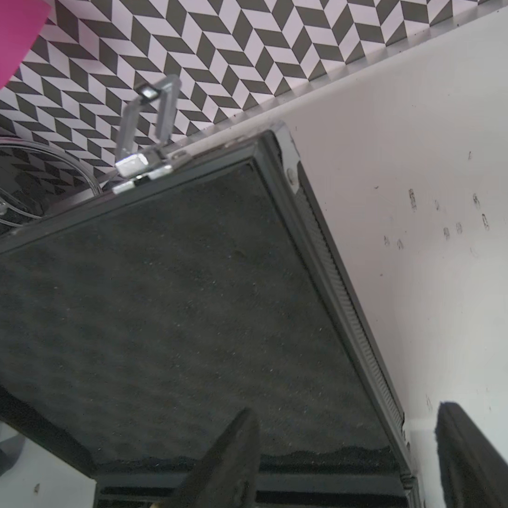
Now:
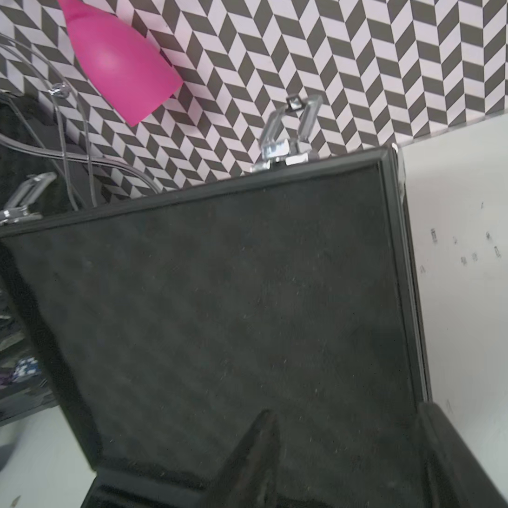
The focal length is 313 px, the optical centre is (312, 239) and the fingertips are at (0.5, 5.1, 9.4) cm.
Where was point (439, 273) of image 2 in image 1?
[420, 249]
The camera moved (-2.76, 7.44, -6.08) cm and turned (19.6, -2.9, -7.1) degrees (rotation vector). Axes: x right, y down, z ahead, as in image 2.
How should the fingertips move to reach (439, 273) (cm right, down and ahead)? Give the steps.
Match in image 1: (420, 249)
Lens distortion: small
Without the rotation = (420, 249) rotated by (-19.6, 2.9, 7.1) degrees = (439, 379)
Parallax in y = 379 - 273 = 106 px
Pixels from centre = 379 - 239 = 140 px
Depth = (focal length * move down - pixels from centre * move ahead) / parallax = (313 * 7.44 - 140 * (-6.08)) / 106 = (2328.72 - (-851.2)) / 106 = 3179.92 / 106 = 30.0 cm
Right of the camera ~ 12.1 cm
Down from the camera ~ 3.0 cm
From the fingertips = (right, down, depth) - fingertips = (12.1, 3.0, 30.0) - (0.5, 5.1, 9.4) = (11.6, -2.1, 20.6) cm
Would closing now pinch that exact spot? no
